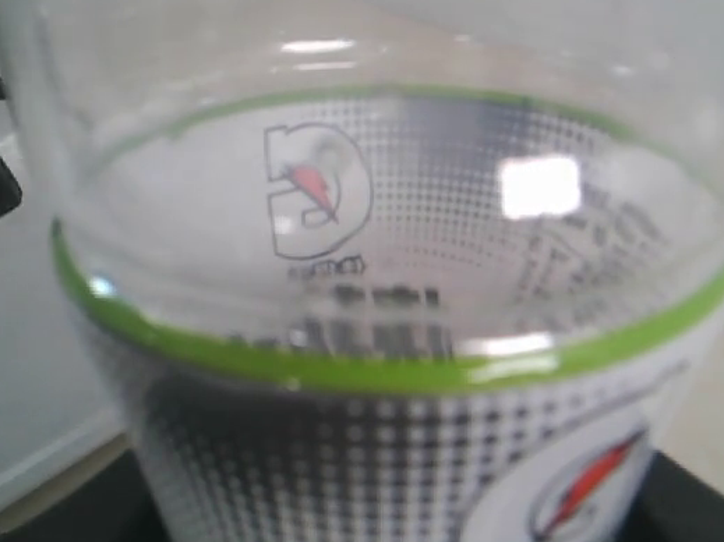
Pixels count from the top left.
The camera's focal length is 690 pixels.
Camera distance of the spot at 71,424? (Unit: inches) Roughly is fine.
About 10 in from the camera.
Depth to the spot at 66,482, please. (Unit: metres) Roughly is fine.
0.24 m from the camera.
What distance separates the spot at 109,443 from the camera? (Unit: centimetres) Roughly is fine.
Roughly 25 cm from the viewpoint.
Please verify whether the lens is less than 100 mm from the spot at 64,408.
no
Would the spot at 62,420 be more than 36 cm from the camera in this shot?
no
